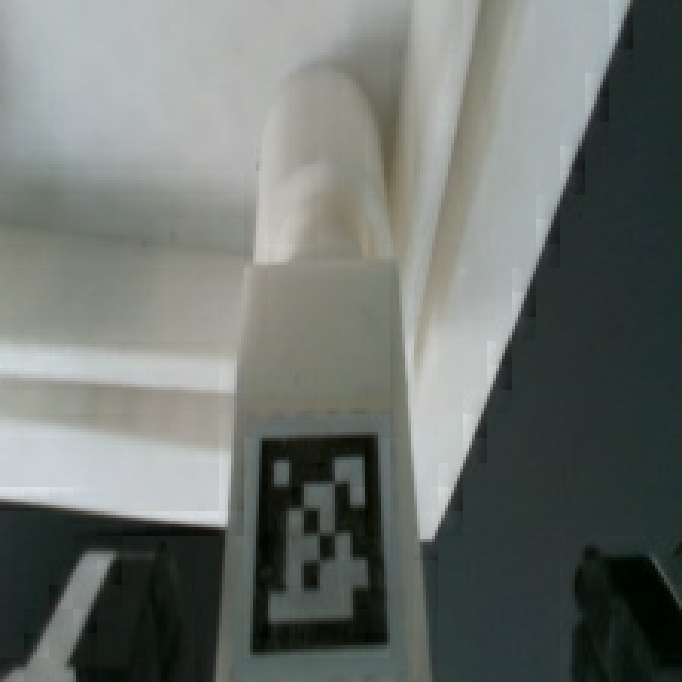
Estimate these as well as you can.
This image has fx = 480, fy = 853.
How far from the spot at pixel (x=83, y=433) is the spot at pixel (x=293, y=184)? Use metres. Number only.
0.069
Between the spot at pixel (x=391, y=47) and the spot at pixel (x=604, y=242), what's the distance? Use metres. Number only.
0.083
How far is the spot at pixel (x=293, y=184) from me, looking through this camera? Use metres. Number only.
0.103
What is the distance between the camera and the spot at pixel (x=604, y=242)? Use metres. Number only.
0.154
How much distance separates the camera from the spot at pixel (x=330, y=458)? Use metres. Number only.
0.078
